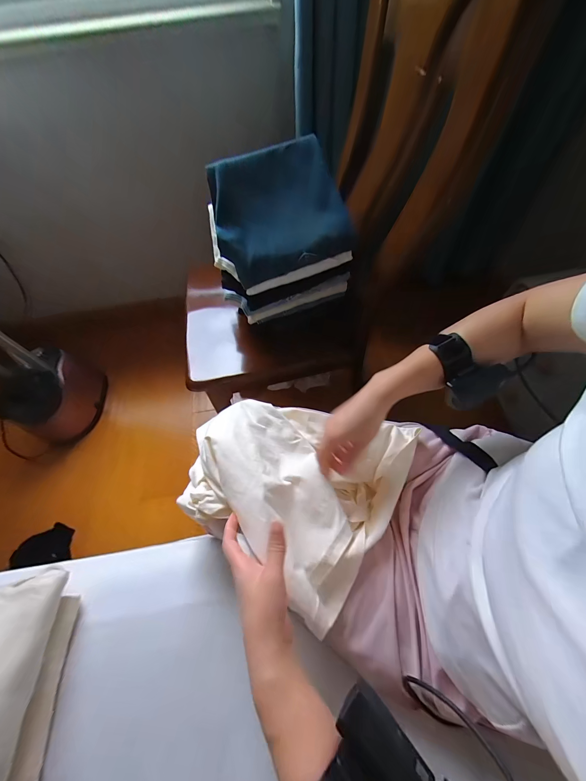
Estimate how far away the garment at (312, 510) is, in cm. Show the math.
Edges: (419, 427), (308, 629)
Actual span: about 34.0 cm
Span in pixels = sqrt((419 - 308)^2 + (629 - 427)^2) = 230 px
Focal length: about 280 px
Distance from the camera = focal length * actual span / span in pixels = 280 * 34.0 / 230 = 41.4 cm
